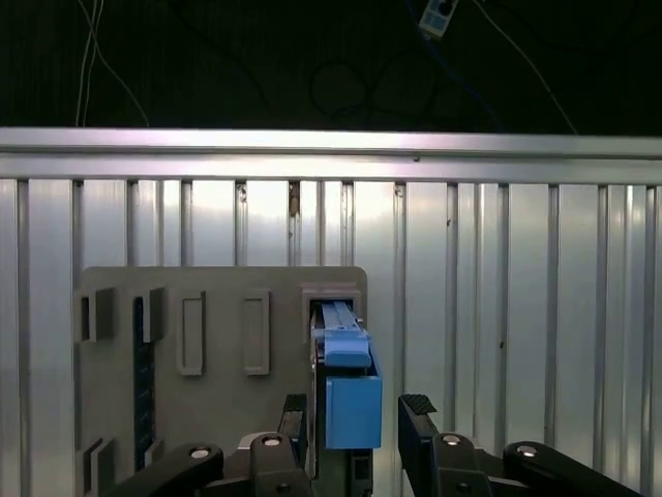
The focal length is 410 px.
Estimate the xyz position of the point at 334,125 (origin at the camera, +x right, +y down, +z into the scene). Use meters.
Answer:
(0.017, -0.349, 1.128)

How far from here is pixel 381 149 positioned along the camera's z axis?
1.013 feet

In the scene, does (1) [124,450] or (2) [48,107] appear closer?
(1) [124,450]

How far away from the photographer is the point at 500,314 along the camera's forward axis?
0.317 meters

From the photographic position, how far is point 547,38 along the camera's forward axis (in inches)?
44.89

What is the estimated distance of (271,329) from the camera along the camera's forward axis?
0.297 meters

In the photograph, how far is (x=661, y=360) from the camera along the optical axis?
322 mm

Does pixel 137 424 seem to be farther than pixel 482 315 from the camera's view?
No

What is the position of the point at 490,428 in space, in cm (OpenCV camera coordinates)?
(12.6, 13.6, 31.7)

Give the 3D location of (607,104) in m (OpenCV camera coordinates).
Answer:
(0.794, -0.424, 1.154)

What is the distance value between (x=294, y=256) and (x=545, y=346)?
207 mm

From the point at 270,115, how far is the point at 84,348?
3.080 ft

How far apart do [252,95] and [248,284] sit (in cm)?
95.0

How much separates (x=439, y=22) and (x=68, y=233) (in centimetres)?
114.4

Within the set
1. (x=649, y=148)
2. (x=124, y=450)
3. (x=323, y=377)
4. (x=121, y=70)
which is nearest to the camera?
(x=323, y=377)

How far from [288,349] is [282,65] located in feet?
3.308

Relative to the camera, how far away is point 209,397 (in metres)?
0.297

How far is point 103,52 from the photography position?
1111mm

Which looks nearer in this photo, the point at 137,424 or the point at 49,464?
the point at 137,424

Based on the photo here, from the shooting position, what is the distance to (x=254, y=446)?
11.2 centimetres

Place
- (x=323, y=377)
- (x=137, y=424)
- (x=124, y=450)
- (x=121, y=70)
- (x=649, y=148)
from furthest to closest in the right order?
(x=121, y=70) → (x=649, y=148) → (x=124, y=450) → (x=137, y=424) → (x=323, y=377)

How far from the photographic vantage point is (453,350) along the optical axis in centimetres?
31.6

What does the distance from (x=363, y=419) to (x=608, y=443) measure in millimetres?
284
